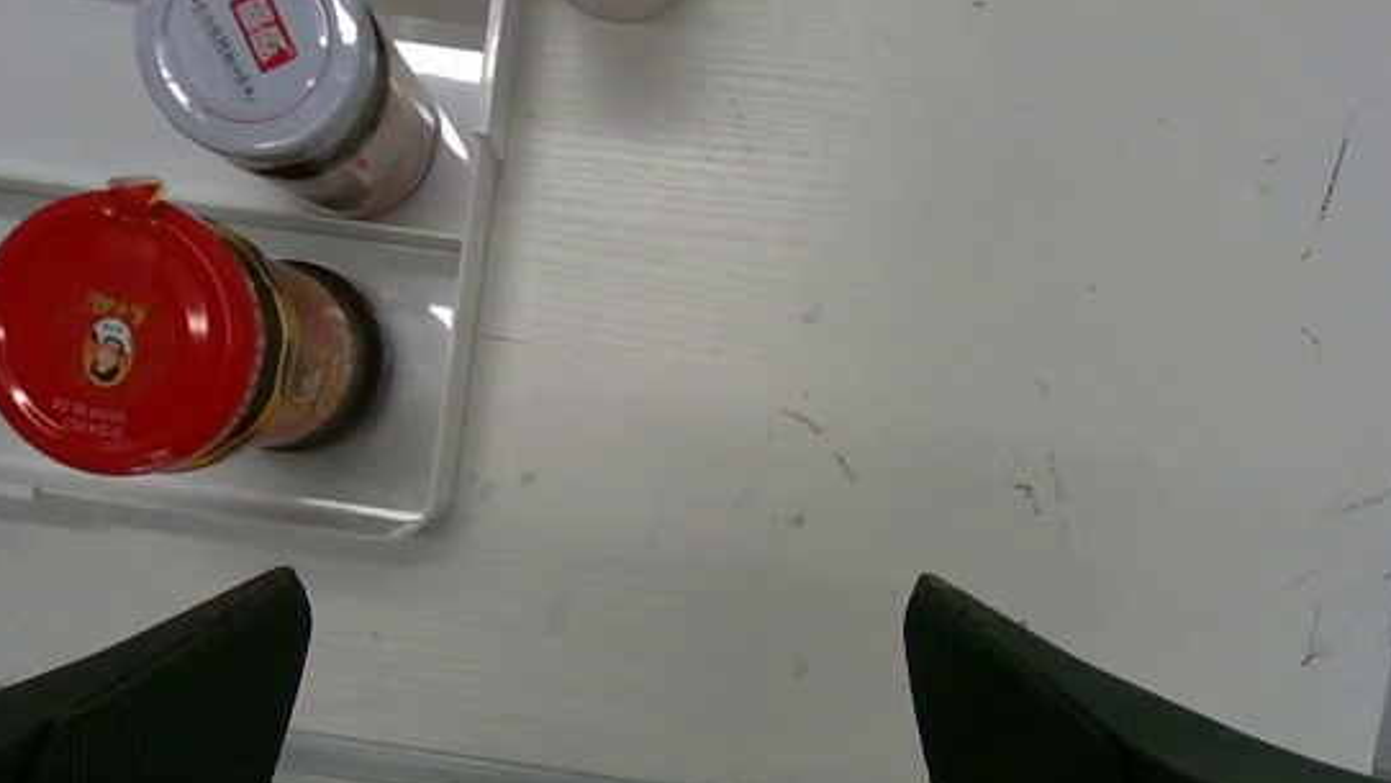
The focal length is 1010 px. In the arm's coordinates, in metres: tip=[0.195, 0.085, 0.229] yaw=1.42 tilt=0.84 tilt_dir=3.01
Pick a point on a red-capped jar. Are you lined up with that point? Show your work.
Red-capped jar: pixel (150, 345)
Where the gripper would land if lowered vertically: (643, 500)
Offset right in the image ≈ -0.109 m
Offset up in the image ≈ 0.043 m
Image right, in the arm's axes = (cos(yaw), sin(yaw)) = (cos(1.42), sin(1.42)) = (0.150, 0.989)
Image up, in the arm's axes = (-sin(yaw), cos(yaw)) = (-0.989, 0.150)
Move = offset right × image right + offset up × image up = -0.109 × (0.150, 0.989) + 0.043 × (-0.989, 0.150) = (-0.059, -0.101) m
Target = tip + move = (0.195, 0.085) + (-0.059, -0.101) = (0.136, -0.016) m
Length of the move = √((-0.059)² + (-0.101)²) = 0.117 m
Lined up (within 0.02 m)? 0.117 ≥ 0.02, so no
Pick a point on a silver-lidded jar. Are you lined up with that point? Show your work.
Silver-lidded jar: pixel (270, 68)
Where the gripper would land if lowered vertically: (643, 500)
Offset right in the image ≈ -0.096 m
Offset up in the image ≈ 0.120 m
Image right, in the arm's axes = (cos(yaw), sin(yaw)) = (cos(1.42), sin(1.42)) = (0.150, 0.989)
Image up, in the arm's axes = (-sin(yaw), cos(yaw)) = (-0.989, 0.150)
Move = offset right × image right + offset up × image up = -0.096 × (0.150, 0.989) + 0.120 × (-0.989, 0.150) = (-0.133, -0.077) m
Target = tip + move = (0.195, 0.085) + (-0.133, -0.077) = (0.062, 0.008) m
Length of the move = √((-0.133)² + (-0.077)²) = 0.154 m
Lined up (within 0.02 m)? 0.154 ≥ 0.02, so no
